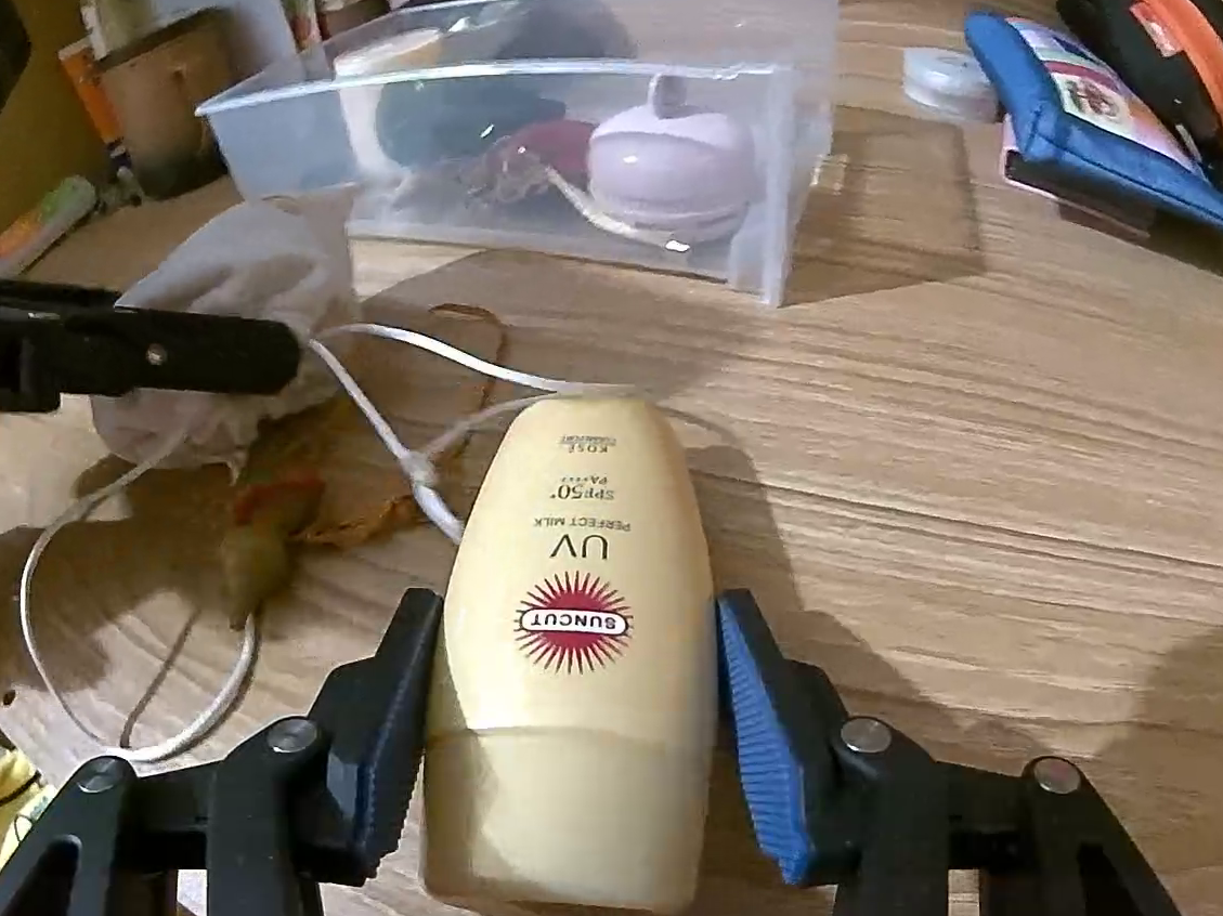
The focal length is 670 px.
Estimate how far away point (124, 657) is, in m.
0.137
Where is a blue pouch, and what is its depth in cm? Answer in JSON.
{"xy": [1091, 141], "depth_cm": 18.4}
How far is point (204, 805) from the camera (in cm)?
6.3
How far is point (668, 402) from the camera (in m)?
0.177
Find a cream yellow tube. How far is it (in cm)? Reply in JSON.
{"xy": [573, 683], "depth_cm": 8.6}
